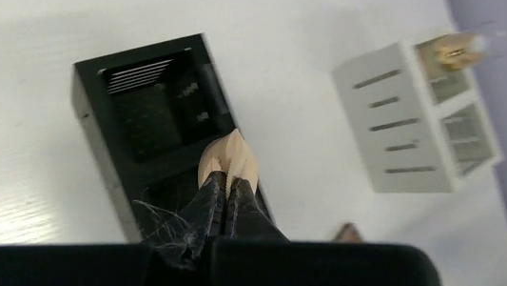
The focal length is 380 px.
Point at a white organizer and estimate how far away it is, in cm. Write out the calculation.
Position in the image: (426, 137)
Opposite edges: (391, 45), (445, 191)
Size in pixels = √((445 - 391)² + (191 - 45)²) = 156 px
Actual size ≈ 18.4 cm
Depth = focal length × actual size / size in pixels = 380 × 18.4 / 156 = 44.8 cm
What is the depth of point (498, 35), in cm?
64.6
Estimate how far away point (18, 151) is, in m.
0.359
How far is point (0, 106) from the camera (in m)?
0.357
